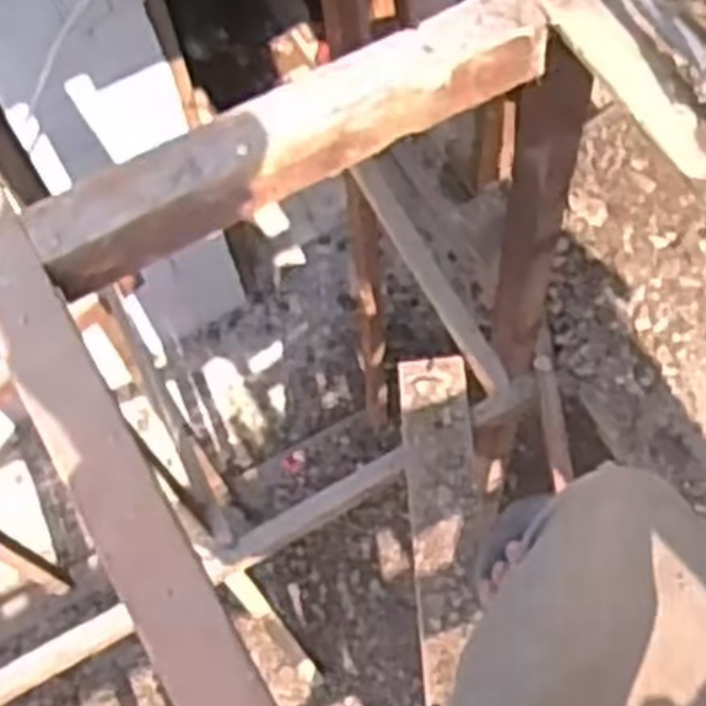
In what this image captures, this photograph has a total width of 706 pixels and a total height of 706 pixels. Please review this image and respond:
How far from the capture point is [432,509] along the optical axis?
5.921 feet

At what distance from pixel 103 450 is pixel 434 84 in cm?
35.2

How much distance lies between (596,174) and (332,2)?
543 millimetres

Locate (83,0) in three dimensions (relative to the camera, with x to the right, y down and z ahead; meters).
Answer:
(-0.570, -0.747, 2.331)

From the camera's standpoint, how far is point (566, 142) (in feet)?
4.266

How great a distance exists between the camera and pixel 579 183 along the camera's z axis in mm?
1875

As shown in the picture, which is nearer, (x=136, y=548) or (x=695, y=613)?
(x=695, y=613)

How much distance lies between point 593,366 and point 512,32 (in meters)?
1.104

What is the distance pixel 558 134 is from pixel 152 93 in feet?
5.272

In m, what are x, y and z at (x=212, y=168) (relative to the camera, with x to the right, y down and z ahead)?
(-0.097, -0.128, 0.757)

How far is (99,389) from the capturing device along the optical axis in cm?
69.8

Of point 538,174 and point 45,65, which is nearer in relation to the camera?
point 538,174

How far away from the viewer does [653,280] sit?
72.55 inches

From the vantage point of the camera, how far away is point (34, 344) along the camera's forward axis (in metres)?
0.697

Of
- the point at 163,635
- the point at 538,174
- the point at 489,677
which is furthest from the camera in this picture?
the point at 538,174

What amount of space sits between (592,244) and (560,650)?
1401 mm

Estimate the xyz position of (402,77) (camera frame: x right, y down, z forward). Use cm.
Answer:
(3.6, -19.8, 77.8)

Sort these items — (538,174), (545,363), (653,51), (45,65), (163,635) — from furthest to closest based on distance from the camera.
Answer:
(45,65)
(545,363)
(538,174)
(653,51)
(163,635)

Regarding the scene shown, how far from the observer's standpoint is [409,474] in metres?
1.833

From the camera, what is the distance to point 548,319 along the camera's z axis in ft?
5.981

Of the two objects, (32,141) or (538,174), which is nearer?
(538,174)

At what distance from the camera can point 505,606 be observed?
1.888 feet

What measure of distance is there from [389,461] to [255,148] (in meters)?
1.158
